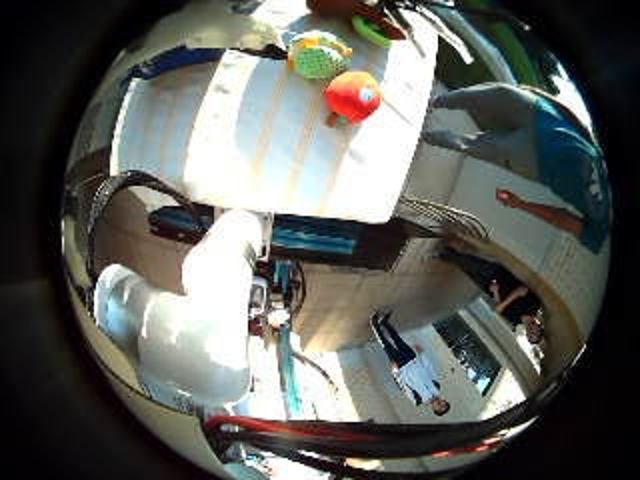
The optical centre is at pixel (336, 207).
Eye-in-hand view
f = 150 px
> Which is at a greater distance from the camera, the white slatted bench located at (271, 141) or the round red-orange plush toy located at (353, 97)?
the white slatted bench
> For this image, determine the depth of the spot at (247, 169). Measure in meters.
approx. 0.211 meters
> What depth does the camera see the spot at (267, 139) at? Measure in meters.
approx. 0.202 meters
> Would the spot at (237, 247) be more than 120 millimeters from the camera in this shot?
yes
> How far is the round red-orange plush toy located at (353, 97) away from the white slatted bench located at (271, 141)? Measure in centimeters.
approx. 13.6 centimeters
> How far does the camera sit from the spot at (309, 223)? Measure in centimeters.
approx. 36.2 centimeters
